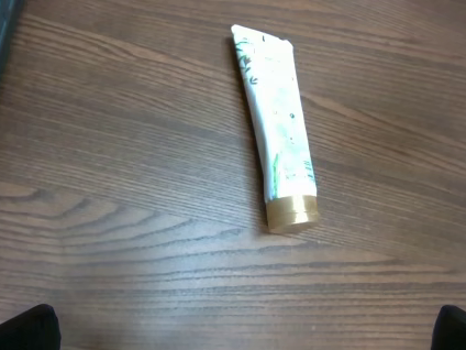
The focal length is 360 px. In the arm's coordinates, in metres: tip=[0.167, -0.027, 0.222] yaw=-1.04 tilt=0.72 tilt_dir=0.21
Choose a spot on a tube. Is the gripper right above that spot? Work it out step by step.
Tube: pixel (264, 51)
Where the gripper would land: (165, 292)
Gap right in the image ≈ 0.081 m
Gap up in the image ≈ 0.235 m
Image right, in the arm's axes = (cos(yaw), sin(yaw)) = (cos(-1.04), sin(-1.04)) = (0.506, -0.862)
Image up, in the arm's axes = (-sin(yaw), cos(yaw)) = (0.862, 0.506)
Move = gap right * image right + gap up * image up = 0.081 * (0.506, -0.862) + 0.235 * (0.862, 0.506) = (0.244, 0.049) m
New position = tip + move = (0.167, -0.027) + (0.244, 0.049) = (0.411, 0.022) m
Length of the move = sqrt(0.244^2 + 0.049^2) = 0.249 m
Lined up (within 0.02 m)? 0.249 >= 0.02, so no
